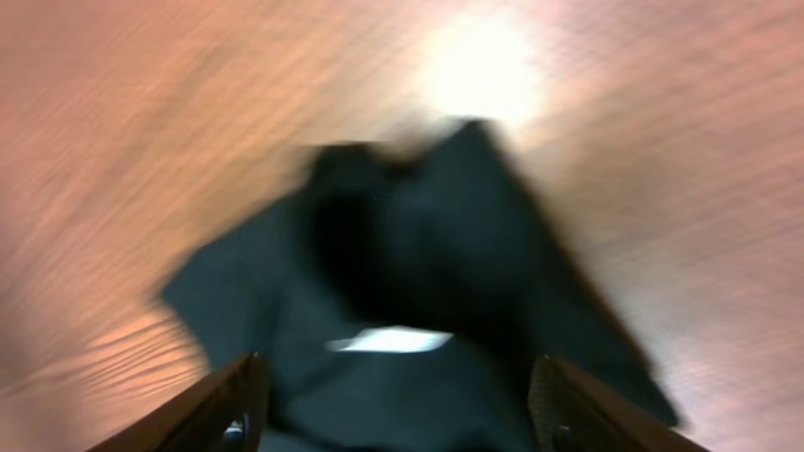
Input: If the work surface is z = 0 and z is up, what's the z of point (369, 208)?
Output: 0.7 inches
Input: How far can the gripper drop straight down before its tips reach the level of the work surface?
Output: 4.7 inches
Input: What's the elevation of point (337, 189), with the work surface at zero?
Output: 0.7 inches
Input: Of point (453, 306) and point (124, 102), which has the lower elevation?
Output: Point (124, 102)
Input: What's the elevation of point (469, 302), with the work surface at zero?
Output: 0.8 inches
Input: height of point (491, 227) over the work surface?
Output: 0.6 inches
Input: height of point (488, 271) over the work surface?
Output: 0.7 inches
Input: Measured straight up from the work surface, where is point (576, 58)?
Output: 0.0 inches
